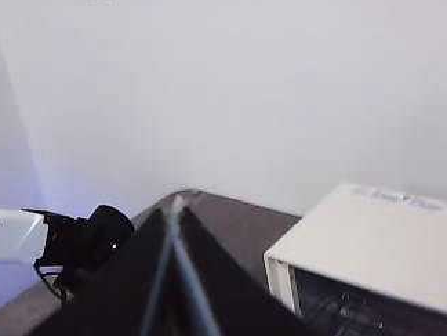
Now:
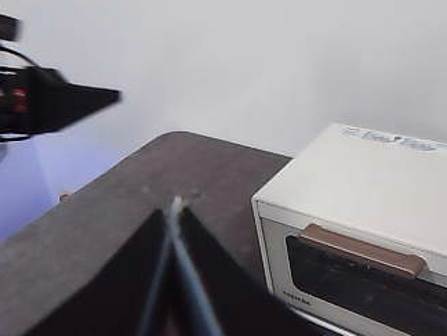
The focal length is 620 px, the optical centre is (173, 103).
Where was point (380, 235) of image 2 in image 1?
[390, 292]
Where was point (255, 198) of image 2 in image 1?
[267, 255]
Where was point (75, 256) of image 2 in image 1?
hidden
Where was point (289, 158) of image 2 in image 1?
[298, 217]
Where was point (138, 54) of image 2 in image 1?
[151, 114]
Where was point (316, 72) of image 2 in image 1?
[324, 133]
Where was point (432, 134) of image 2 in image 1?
[439, 195]
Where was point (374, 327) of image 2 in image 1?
out of view
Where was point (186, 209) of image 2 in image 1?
on the gripper
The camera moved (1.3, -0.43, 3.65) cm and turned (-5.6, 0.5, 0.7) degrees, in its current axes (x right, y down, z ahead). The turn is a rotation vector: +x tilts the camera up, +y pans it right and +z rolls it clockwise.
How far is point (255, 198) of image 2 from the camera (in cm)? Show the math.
In image 1: (267, 255)
Lens distortion: small
Corrected for the turn = (267, 255) rotated by (5.6, -0.5, -0.7) degrees = (261, 191)
Shift in y = 191 - 198 = -7 px, too small to triangulate
Depth ≈ 75.6 cm
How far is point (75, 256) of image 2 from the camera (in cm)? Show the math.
In image 1: hidden, so can't triangulate
Depth ≈ 102.5 cm
